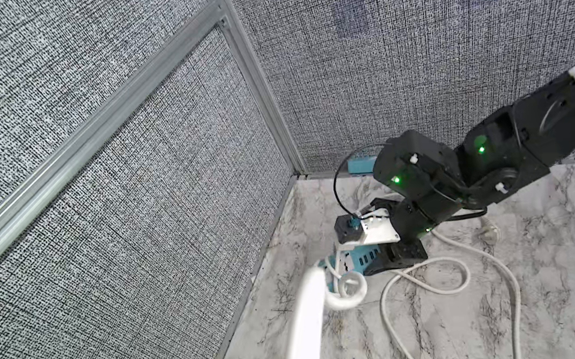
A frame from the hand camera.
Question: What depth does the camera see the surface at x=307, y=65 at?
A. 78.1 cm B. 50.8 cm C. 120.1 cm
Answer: A

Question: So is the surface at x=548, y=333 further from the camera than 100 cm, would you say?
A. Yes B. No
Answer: B

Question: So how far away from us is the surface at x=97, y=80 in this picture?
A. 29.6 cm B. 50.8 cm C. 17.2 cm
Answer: B

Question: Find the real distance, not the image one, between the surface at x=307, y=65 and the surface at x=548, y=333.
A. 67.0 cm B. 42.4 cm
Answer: A

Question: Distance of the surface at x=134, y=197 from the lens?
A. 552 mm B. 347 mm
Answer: A

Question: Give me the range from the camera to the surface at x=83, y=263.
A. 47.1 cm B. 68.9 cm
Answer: A

